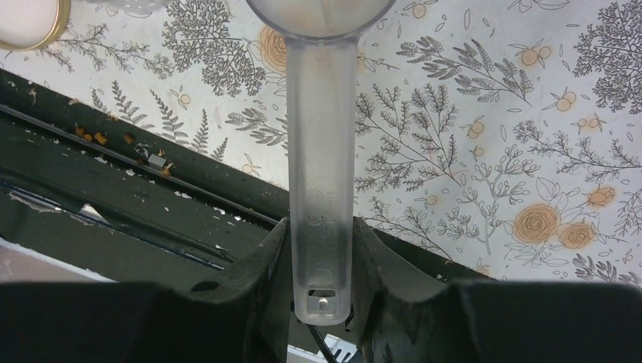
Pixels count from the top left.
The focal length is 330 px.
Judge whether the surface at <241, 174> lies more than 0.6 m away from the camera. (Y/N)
N
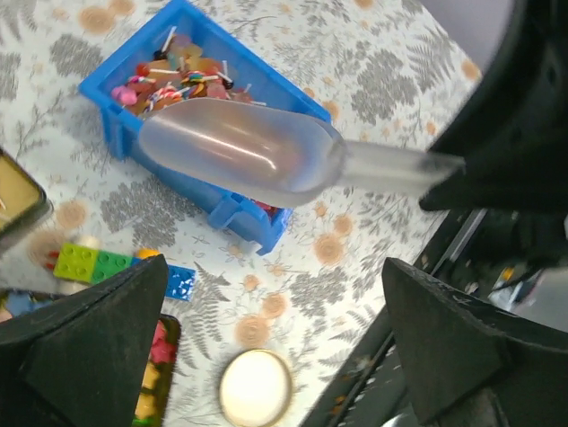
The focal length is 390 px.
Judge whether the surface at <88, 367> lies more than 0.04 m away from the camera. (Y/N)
Y
